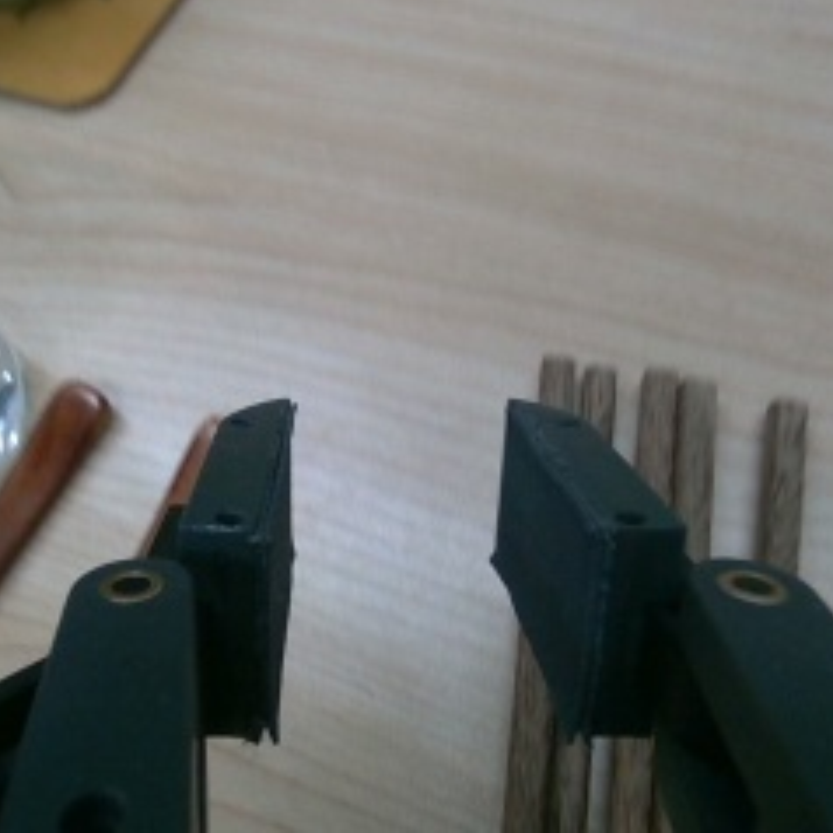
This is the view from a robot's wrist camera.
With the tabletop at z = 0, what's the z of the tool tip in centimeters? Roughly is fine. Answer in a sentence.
I'd estimate 5 cm.
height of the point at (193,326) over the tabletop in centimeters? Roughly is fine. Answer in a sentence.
Its height is 0 cm.
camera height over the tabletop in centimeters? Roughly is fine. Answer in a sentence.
It's 15 cm up.
